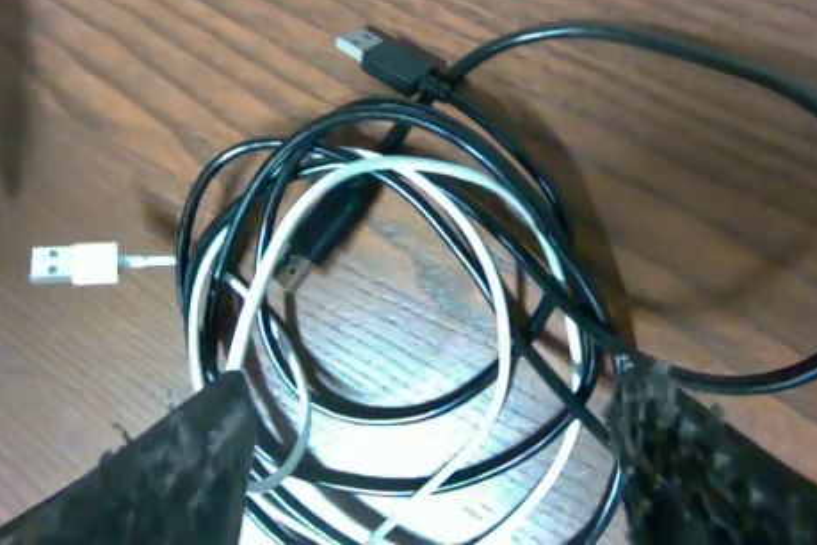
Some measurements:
Relative to where the gripper currently aims, the black plug near [374, 54] lies 1.5 cm to the left and 4.3 cm up.
The approach depth from the fingertips to the white plug near [75, 266] is about 12.1 cm.
To line up with the white plug near [75, 266], the gripper must shift left.
In camera coordinates, the black plug near [374, 54] has a depth of 18.5 cm.
